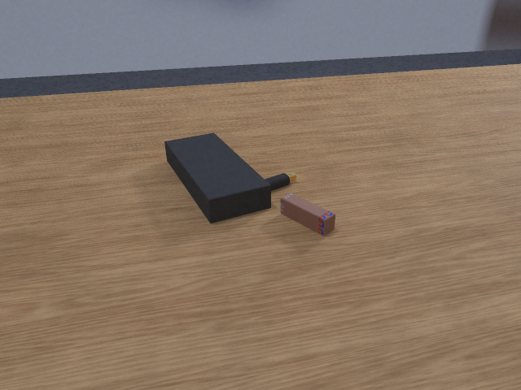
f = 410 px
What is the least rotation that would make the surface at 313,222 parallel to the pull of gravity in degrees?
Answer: 0
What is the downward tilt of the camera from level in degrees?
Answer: 29
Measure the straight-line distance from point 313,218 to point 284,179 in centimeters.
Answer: 9
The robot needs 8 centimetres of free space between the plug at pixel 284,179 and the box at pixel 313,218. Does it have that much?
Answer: No
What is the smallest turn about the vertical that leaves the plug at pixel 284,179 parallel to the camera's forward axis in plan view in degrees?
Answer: 56
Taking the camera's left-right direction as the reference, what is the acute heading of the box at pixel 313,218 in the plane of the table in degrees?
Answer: 47
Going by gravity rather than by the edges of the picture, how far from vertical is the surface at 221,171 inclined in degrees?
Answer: 90
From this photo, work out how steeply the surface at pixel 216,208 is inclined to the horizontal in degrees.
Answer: 90
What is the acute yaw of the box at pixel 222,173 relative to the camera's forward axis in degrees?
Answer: 25
